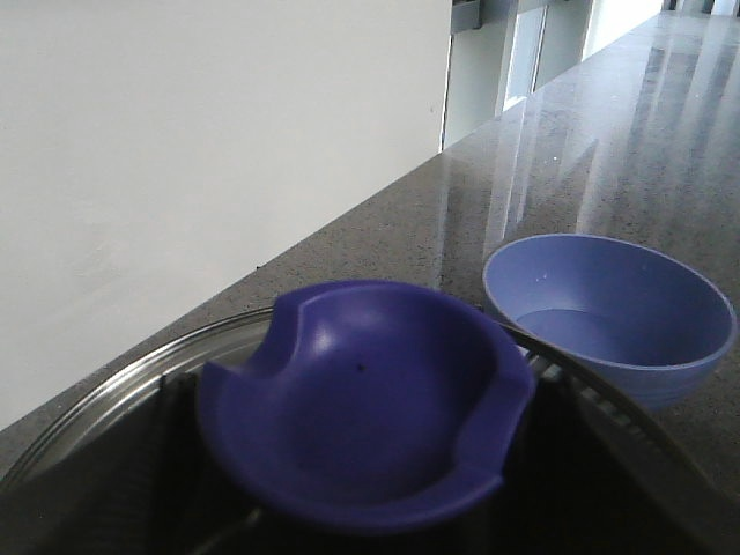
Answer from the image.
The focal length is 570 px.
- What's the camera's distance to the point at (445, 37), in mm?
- The depth is 671mm.
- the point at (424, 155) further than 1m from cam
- No.
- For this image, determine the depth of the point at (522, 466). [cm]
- Depth: 11.5cm.
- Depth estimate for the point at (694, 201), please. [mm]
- 630mm from the camera.
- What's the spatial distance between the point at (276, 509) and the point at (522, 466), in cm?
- ~5.4cm
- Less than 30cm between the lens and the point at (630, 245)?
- No.
